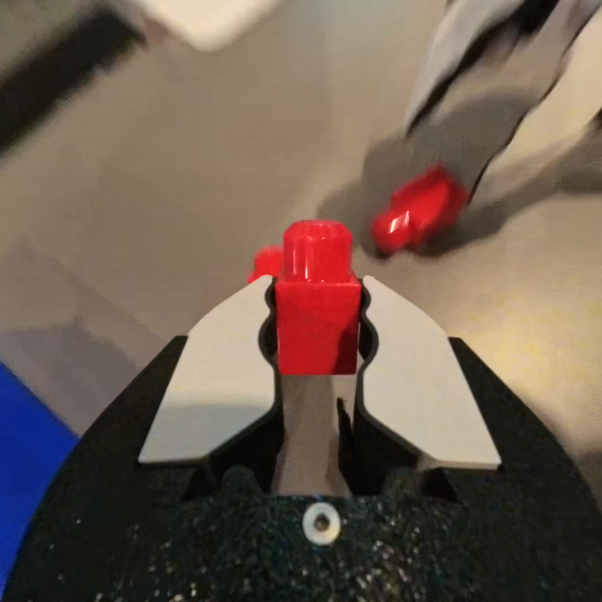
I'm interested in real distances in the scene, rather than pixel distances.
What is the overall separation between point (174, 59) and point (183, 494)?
0.40m

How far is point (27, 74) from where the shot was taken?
0.36m

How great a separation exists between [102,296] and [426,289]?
0.801 ft

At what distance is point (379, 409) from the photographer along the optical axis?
0.234ft

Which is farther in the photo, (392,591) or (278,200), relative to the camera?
(278,200)

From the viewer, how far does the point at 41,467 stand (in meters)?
0.17

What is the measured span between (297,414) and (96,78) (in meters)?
0.39

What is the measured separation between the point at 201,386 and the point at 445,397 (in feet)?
0.19

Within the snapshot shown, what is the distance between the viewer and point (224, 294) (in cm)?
23.9

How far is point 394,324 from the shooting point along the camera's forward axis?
0.10m

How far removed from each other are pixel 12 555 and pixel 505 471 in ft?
0.53

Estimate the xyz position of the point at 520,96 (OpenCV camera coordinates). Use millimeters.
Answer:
(174, -161, 243)

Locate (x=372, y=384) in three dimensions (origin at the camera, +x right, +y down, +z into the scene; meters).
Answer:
(0.018, 0.021, 0.078)

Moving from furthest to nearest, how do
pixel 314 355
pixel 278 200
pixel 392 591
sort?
pixel 278 200 → pixel 314 355 → pixel 392 591

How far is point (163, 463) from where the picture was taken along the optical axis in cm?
6.3

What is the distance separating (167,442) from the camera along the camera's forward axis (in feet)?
0.22

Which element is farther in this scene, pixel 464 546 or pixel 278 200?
pixel 278 200

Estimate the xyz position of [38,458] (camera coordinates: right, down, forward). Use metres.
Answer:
(-0.138, 0.084, 0.176)

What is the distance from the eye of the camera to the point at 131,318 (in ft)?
0.81

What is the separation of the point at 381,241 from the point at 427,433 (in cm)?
16.0

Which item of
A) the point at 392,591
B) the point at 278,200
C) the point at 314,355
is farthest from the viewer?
the point at 278,200

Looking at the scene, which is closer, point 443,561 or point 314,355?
point 443,561

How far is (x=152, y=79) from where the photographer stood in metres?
0.32
